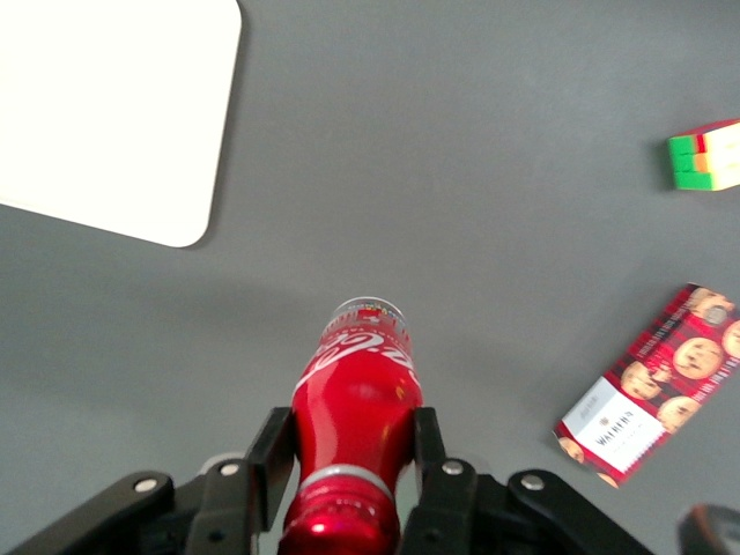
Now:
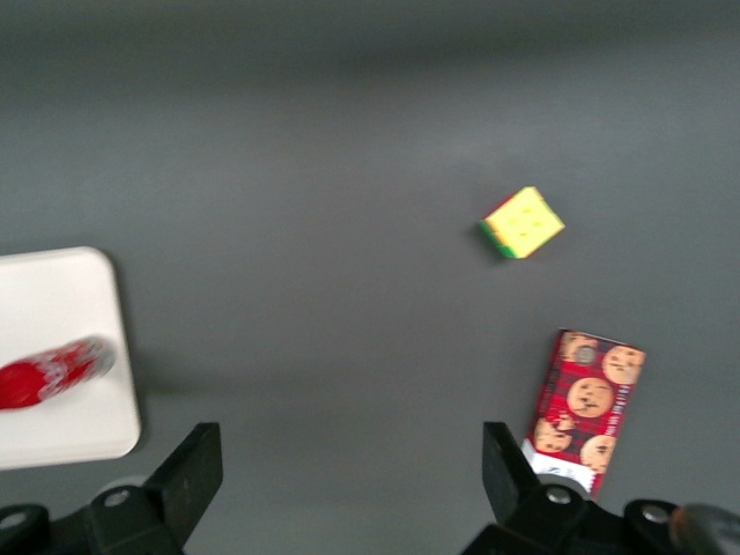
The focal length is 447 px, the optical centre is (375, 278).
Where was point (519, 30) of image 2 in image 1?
out of view
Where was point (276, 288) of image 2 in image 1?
[425, 124]
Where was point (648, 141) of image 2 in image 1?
out of view
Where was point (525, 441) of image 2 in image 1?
[602, 378]
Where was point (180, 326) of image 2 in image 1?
[298, 125]
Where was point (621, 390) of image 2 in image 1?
[729, 362]
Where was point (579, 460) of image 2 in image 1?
[656, 414]
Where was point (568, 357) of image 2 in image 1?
[698, 312]
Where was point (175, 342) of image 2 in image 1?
[284, 141]
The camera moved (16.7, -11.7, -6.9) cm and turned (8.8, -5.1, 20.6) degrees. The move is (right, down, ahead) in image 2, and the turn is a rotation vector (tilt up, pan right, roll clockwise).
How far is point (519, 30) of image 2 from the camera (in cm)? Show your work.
Match in image 1: out of view, so can't triangulate
Estimated depth ≈ 50.9 cm
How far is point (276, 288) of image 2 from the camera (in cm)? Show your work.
Match in image 1: (425, 124)
Lens distortion: small
Without the rotation = (425, 124) rotated by (-8.8, 5.1, -20.6) degrees = (418, 181)
Shift in x = 418 - 276 = 142 px
Pixels from centre = 418 - 375 = 43 px
Depth = (focal length · move right - pixels from centre · move ahead) / shift = (447 · 16.7 - 43 · (-6.9)) / 142 = (7464.9 - (-296.7)) / 142 = 7761.6 / 142 = 54.7 cm
